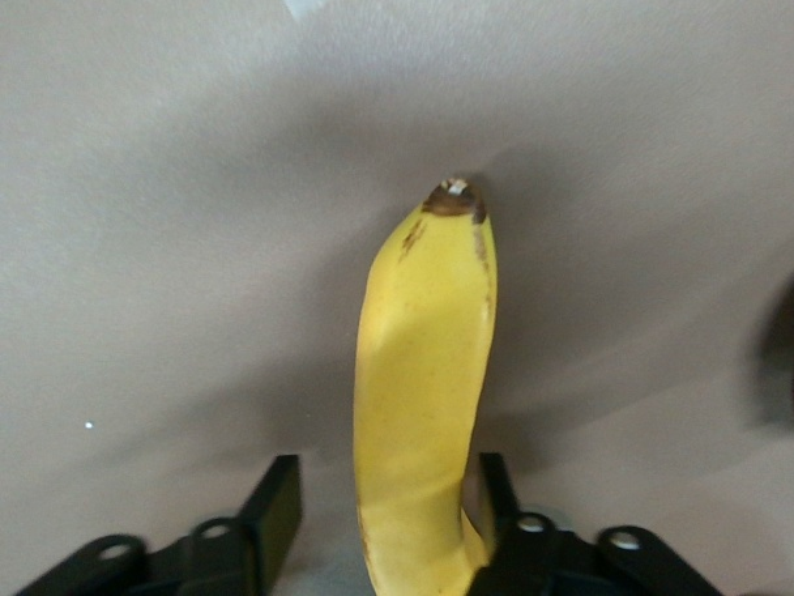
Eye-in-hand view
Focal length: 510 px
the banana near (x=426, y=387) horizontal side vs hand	right
